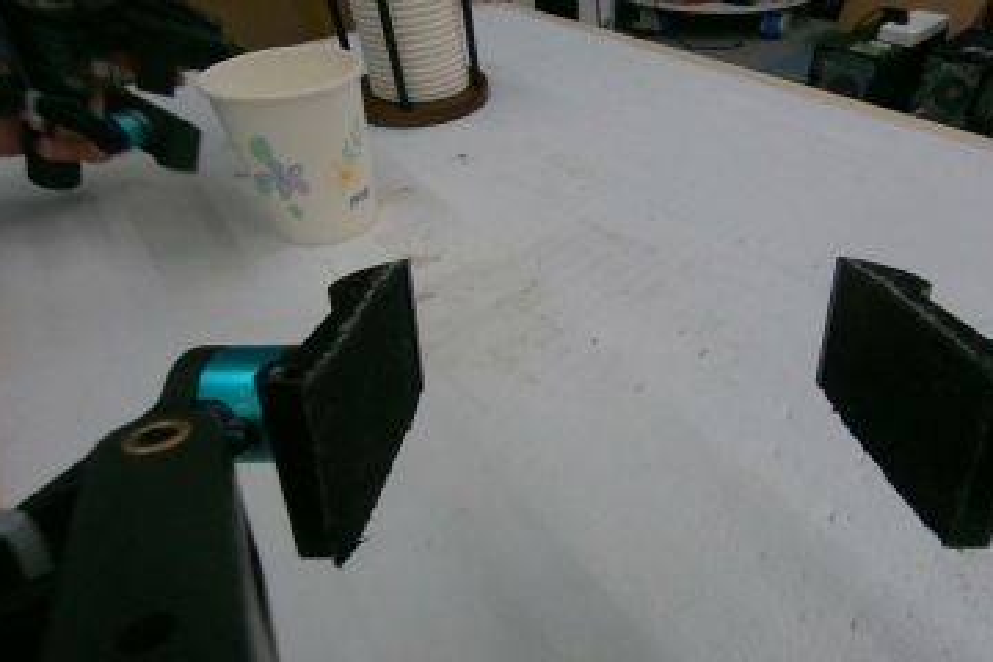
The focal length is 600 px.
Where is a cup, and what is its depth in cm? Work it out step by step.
Position in the image: (255, 81)
Opposite edges: (265, 49), (365, 227)
Size in pixels = √((365 - 265)² + (227 - 49)²) = 204 px
Real size ≈ 9.8 cm
Depth = focal length · real size / size in pixels = 600 · 9.8 / 204 = 28.8 cm
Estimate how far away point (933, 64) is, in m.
1.460
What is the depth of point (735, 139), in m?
0.396
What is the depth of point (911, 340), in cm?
8.7
